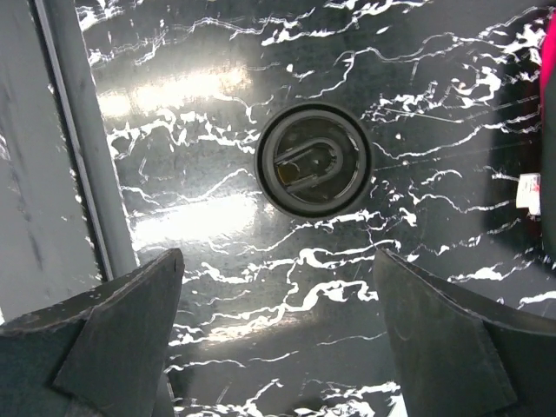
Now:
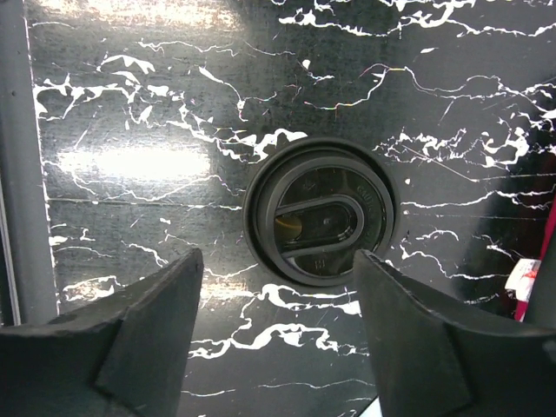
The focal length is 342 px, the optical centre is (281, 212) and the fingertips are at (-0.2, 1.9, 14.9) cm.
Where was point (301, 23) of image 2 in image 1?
[278, 41]
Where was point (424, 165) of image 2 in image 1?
[408, 120]
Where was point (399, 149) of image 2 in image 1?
[383, 112]
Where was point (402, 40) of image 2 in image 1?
[359, 29]
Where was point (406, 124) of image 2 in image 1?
[382, 91]
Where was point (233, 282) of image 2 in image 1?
[274, 253]
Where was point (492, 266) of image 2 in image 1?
[503, 193]
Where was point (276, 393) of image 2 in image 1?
[335, 350]
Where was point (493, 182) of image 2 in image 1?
[478, 119]
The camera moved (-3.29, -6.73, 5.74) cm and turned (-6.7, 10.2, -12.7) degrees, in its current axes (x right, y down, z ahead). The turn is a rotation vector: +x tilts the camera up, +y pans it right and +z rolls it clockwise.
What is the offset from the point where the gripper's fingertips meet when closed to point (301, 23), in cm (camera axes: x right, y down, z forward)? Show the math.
Same point in image 1: (278, 41)
Lens distortion: small
Corrected for the turn = (278, 41) rotated by (6.7, -10.2, 12.7) degrees = (260, -17)
Parallax in x = 260 − 301 = -41 px
Pixels from centre = 260 − 281 = -21 px
Depth = (focal length × move right − pixels from centre × move ahead) ÷ parallax = (342 × (-3.29) − (-21) × 5.74) ÷ (-41) = (-1125.18 − (-120.54)) ÷ (-41) = -1004.64 ÷ (-41) = 24.5 cm
Right of the camera = (x − centre x) × depth ÷ focal length = (301 − 281) × 24.5 ÷ 342 = 1.4 cm
Down from the camera = (y − centre y) × depth ÷ focal length = (23 − 212) × 24.5 ÷ 342 = -13.5 cm
From the fingertips = (right, down, depth) − fingertips = (1.4, -13.5, 24.5) − (-0.2, 1.9, 14.9) = (1.6, -15.4, 9.6) cm
Between the fingers? no
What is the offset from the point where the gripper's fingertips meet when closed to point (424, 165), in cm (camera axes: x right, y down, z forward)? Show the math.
Same point in image 1: (408, 120)
Lens distortion: small
Corrected for the turn = (408, 120) rotated by (6.7, -10.2, 12.7) degrees = (367, 106)
Parallax in y = 106 − 165 = -59 px
Pixels from centre = 106 − 212 = -106 px
Depth = (focal length × move down − pixels from centre × move ahead) ÷ parallax = (342 × (-6.73) − (-106) × 5.74) ÷ (-59) = (-2301.66 − (-608.44)) ÷ (-59) = -1693.22 ÷ (-59) = 28.7 cm
Right of the camera = (x − centre x) × depth ÷ focal length = (424 − 281) × 28.7 ÷ 342 = 12.0 cm
Down from the camera = (y − centre y) × depth ÷ focal length = (165 − 212) × 28.7 ÷ 342 = -3.9 cm
From the fingertips = (right, down, depth) − fingertips = (12.0, -3.9, 28.7) − (-0.2, 1.9, 14.9) = (12.2, -5.8, 13.8) cm
Between the fingers? no
